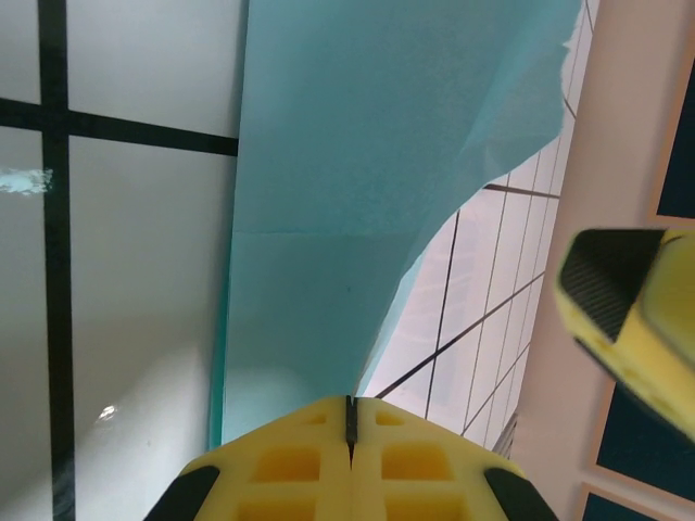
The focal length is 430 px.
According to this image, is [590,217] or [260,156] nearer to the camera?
[260,156]

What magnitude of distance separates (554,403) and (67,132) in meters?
0.682

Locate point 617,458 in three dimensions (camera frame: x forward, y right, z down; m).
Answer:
(0.581, 0.372, 0.268)

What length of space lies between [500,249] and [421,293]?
147 mm

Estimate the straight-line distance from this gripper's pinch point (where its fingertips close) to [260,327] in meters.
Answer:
0.034

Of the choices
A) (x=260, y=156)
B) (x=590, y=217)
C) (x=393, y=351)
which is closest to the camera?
(x=260, y=156)

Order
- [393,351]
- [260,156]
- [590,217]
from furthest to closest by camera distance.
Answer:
1. [590,217]
2. [393,351]
3. [260,156]

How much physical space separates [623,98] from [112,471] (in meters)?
0.649

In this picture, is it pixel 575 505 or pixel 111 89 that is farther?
pixel 575 505

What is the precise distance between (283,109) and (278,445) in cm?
7.6

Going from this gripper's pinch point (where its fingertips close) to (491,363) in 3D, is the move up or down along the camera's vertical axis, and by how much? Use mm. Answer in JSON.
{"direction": "down", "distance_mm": 59}

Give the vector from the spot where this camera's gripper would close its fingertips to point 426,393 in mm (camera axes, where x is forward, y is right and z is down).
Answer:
(160, 46, 43)

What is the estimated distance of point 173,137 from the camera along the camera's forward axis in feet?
0.281

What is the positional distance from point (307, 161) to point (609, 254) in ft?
0.256

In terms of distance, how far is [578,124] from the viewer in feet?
1.826

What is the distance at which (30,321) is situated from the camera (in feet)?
0.232

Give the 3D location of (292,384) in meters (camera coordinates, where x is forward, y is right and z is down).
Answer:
(0.114, -0.014, 0.032)

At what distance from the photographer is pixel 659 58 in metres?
0.515

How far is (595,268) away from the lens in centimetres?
10.2

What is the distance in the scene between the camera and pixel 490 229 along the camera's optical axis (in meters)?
0.301

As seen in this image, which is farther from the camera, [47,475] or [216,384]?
[216,384]

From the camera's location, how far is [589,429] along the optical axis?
59.5 cm

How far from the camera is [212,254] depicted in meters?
0.100

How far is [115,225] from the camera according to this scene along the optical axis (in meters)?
0.080

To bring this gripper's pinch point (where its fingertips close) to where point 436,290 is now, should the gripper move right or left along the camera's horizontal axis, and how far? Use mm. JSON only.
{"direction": "right", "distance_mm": 47}

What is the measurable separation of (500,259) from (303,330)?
26.5 cm

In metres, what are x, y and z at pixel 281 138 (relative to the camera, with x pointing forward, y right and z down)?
(0.107, -0.016, -0.031)
